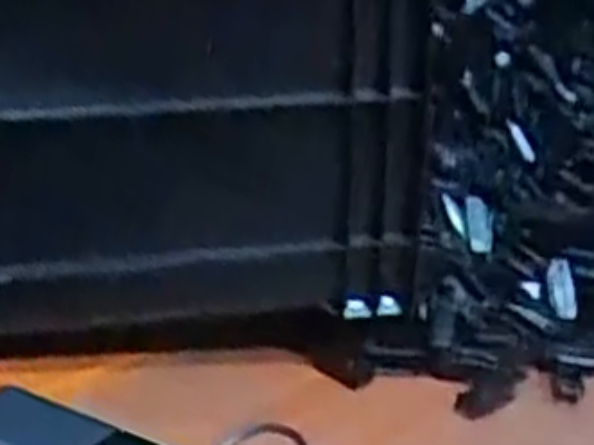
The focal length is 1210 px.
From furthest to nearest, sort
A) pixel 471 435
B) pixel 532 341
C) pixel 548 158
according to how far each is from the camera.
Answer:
pixel 548 158 → pixel 532 341 → pixel 471 435

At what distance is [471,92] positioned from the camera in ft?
4.115

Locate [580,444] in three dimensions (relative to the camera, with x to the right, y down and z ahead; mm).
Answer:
(181, 141, 760)

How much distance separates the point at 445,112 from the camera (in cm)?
121.4

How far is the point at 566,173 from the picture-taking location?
3.854 ft

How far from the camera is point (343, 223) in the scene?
2.508ft

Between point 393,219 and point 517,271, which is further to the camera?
point 517,271

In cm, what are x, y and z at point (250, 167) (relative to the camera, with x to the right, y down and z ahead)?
(-2.8, -3.3, 74.1)

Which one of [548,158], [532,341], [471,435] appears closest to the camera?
[471,435]

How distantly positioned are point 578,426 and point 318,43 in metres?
0.313

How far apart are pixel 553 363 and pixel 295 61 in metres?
0.282

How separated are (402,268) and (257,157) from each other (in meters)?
0.132

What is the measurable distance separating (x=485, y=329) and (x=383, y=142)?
0.176 metres

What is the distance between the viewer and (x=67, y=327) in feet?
2.478

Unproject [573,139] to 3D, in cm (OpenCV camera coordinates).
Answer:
(28.4, -8.6, 123.5)

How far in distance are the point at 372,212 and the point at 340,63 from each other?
0.149 m

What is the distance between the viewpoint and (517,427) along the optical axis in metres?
0.761

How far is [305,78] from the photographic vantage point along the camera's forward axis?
89.3 cm

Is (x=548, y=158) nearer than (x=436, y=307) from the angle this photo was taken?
No

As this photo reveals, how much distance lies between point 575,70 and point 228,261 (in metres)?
0.714

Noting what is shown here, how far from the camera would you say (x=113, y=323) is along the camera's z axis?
76.4cm

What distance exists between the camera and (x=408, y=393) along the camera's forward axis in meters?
0.772

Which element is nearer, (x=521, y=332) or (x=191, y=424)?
(x=191, y=424)
